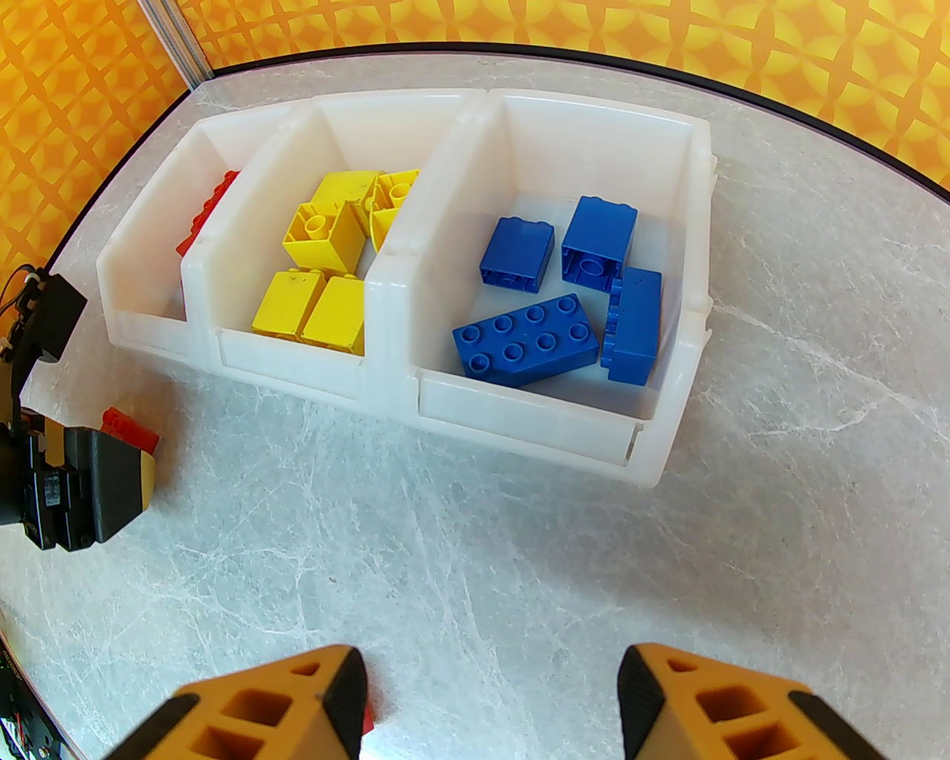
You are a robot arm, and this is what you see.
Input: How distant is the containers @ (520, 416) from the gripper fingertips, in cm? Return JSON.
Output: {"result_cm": 12}
